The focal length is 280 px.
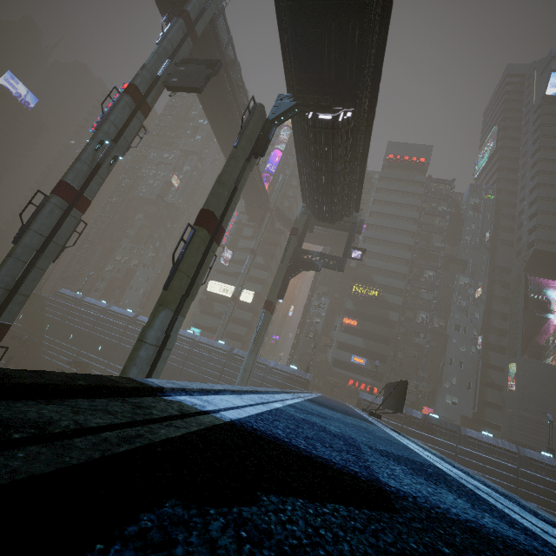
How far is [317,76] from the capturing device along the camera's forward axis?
1650 centimetres

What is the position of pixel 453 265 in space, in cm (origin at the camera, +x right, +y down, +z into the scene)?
(3390, -244, 5384)

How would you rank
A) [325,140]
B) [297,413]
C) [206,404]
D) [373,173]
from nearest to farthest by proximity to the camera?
[206,404] < [297,413] < [325,140] < [373,173]

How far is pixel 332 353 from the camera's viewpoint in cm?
4997

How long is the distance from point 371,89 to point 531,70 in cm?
8207

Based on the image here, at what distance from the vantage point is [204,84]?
2147cm

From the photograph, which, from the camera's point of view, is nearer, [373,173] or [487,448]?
[487,448]

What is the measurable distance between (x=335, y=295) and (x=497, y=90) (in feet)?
240

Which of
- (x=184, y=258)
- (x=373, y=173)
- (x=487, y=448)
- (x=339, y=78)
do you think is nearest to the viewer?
(x=184, y=258)

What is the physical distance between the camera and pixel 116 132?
19750 millimetres

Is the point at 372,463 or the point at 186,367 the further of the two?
the point at 186,367

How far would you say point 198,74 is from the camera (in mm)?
21688

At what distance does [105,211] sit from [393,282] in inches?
2798

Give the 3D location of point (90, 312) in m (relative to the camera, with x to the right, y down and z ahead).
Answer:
(-31.63, 5.80, 46.97)

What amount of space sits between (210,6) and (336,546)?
36044 millimetres

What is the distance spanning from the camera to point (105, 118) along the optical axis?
62.5ft

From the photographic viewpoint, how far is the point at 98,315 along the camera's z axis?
46469mm

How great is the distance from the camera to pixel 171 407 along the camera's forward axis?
2285 millimetres

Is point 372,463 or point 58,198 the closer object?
point 372,463

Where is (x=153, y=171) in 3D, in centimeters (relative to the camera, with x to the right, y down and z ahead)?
(-3302, -2818, 7362)

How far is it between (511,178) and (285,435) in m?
77.6

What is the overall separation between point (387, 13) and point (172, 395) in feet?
61.3

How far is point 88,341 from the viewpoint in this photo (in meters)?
45.1
